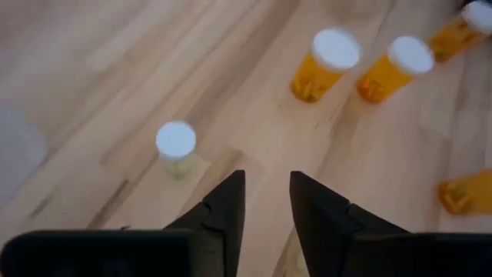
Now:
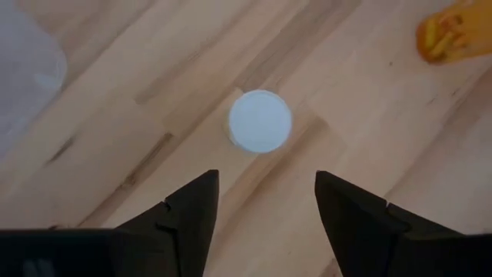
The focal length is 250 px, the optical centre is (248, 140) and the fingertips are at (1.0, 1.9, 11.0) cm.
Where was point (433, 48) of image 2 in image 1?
[303, 91]
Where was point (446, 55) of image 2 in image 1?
[314, 95]
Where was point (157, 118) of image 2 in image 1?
[115, 171]
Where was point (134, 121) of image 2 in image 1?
[98, 176]
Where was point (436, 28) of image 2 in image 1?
[300, 81]
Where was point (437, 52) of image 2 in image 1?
[306, 94]
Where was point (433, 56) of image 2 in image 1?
[305, 97]
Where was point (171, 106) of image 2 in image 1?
[125, 161]
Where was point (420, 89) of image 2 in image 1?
[305, 119]
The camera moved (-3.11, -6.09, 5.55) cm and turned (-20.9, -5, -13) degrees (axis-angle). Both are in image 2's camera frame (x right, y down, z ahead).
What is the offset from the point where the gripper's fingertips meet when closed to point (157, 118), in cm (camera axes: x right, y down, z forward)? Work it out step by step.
In image 1: (115, 171)
Lens distortion: small
Corrected for the turn = (115, 171) rotated by (20.9, 5, 13) degrees = (144, 51)
Parallax in y = 51 - 118 = -67 px
Pixels from centre = 51 - 140 = -89 px
Depth = (focal length * move down - pixels from centre * move ahead) / parallax = (250 * (-6.09) - (-89) * 5.55) / (-67) = (-1522.5 - (-493.95)) / (-67) = -1028.55 / (-67) = 15.4 cm
Right of the camera = (x - centre x) * depth / focal length = (157 - 248) * 15.4 / 250 = -5.6 cm
Down from the camera = (y - centre y) * depth / focal length = (118 - 140) * 15.4 / 250 = -1.4 cm
From the fingertips = (right, down, depth) - fingertips = (-5.6, -1.4, 15.4) - (1.0, 1.9, 11.0) = (-6.6, -3.3, 4.4) cm
Between the fingers? no
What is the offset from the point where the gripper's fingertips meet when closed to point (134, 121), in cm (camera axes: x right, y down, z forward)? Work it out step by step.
In image 1: (98, 176)
Lens distortion: small
Corrected for the turn = (98, 176) rotated by (20.9, 5, 13) degrees = (127, 52)
Parallax in y = 52 - 121 = -69 px
Pixels from centre = 52 - 140 = -88 px
Depth = (focal length * move down - pixels from centre * move ahead) / parallax = (250 * (-6.09) - (-88) * 5.55) / (-69) = (-1522.5 - (-488.4)) / (-69) = -1034.1 / (-69) = 15.0 cm
Right of the camera = (x - centre x) * depth / focal length = (134 - 248) * 15.0 / 250 = -6.8 cm
Down from the camera = (y - centre y) * depth / focal length = (121 - 140) * 15.0 / 250 = -1.1 cm
From the fingertips = (right, down, depth) - fingertips = (-6.8, -1.1, 15.0) - (1.0, 1.9, 11.0) = (-7.8, -3.0, 4.0) cm
Between the fingers? no
